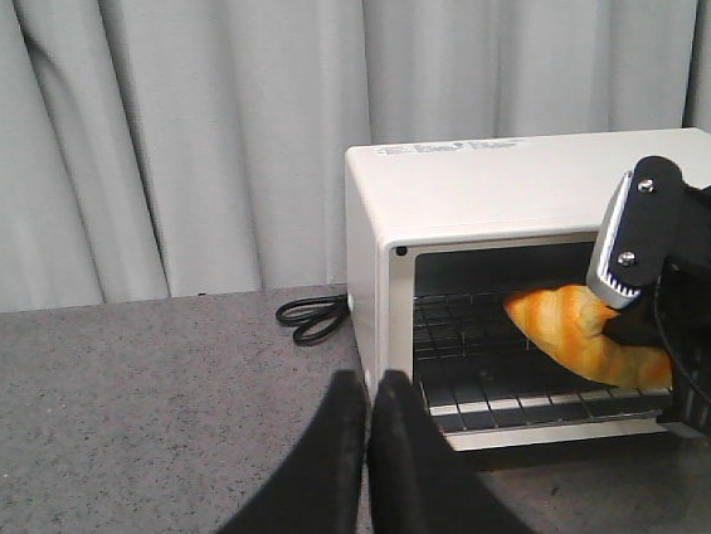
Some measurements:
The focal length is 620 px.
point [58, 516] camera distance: 46.5 centimetres.
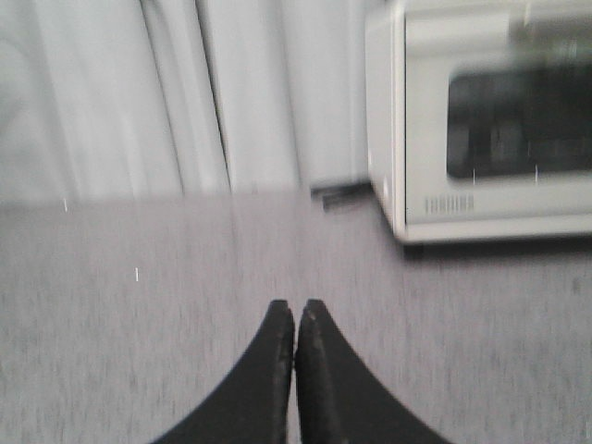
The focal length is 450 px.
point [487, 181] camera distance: 37.1 centimetres.
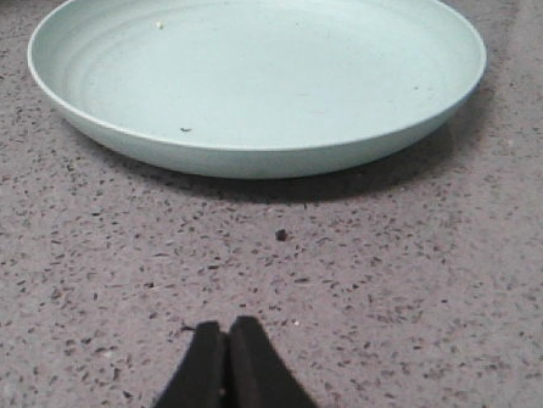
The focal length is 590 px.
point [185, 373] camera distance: 9.1 centimetres.
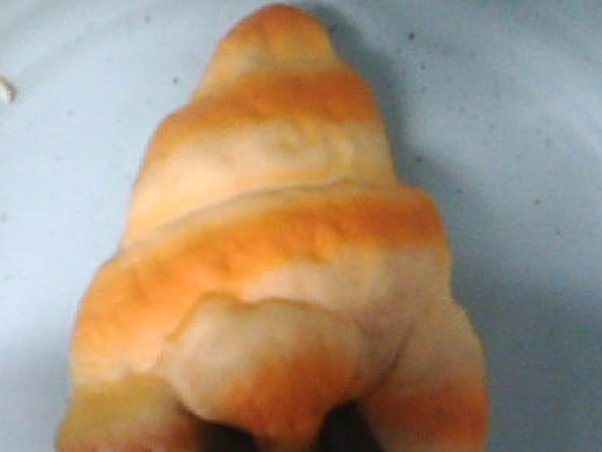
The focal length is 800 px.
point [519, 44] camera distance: 16.1 centimetres.
